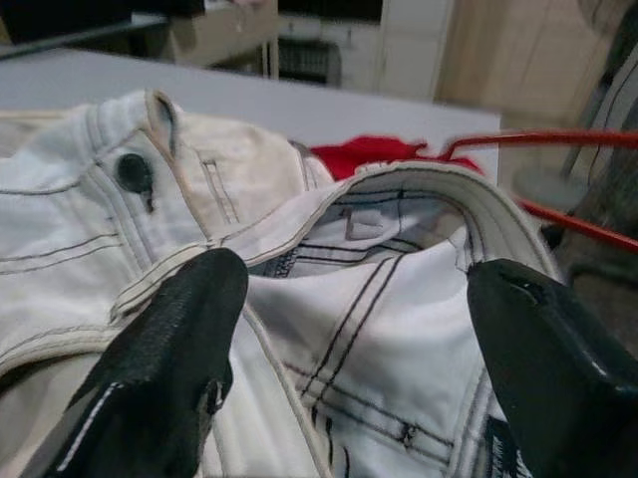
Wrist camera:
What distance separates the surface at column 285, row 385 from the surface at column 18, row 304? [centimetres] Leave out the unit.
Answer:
11.5
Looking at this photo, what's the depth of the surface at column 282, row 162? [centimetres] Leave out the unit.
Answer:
23.9
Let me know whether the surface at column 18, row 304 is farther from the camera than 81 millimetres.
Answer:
yes
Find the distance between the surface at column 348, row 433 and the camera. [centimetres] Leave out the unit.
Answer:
13.7
